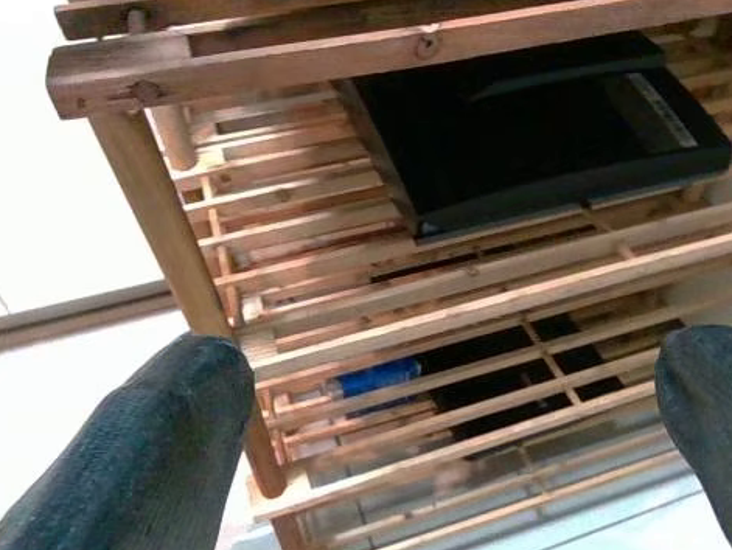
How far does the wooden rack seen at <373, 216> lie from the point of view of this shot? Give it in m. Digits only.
0.487
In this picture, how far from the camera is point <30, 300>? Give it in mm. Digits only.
943
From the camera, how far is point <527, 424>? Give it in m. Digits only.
0.563
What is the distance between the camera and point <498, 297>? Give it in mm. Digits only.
403
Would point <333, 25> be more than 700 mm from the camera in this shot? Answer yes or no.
No
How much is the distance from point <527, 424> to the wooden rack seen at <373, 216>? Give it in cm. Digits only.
24.7
